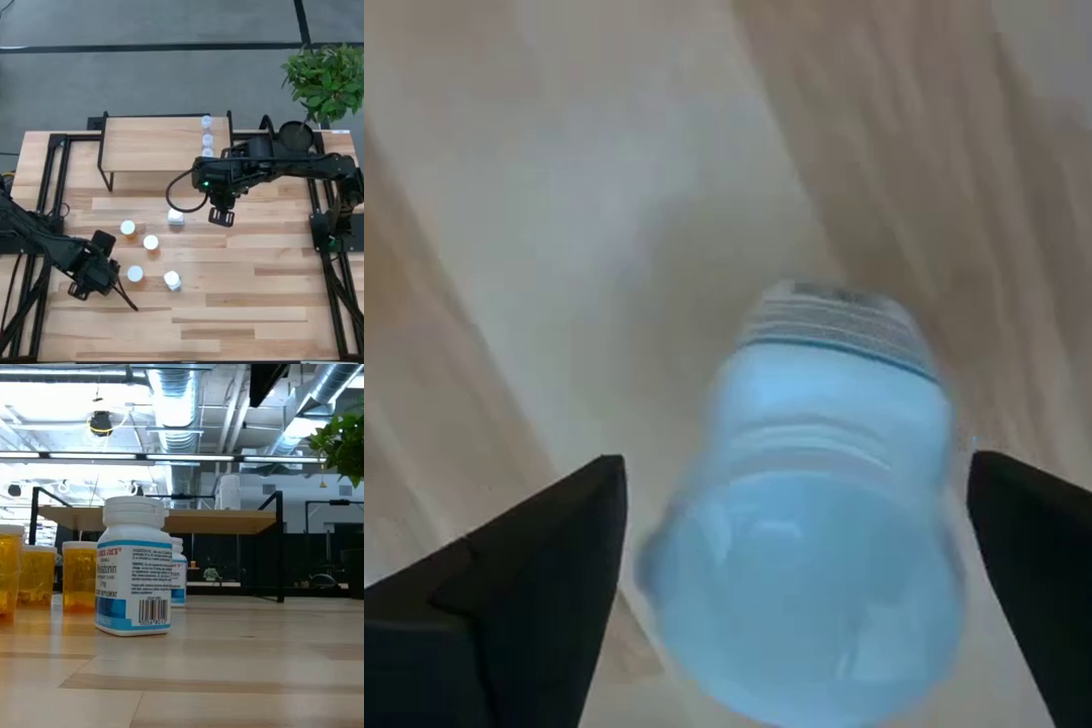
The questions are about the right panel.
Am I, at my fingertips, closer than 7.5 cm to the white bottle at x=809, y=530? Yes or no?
yes
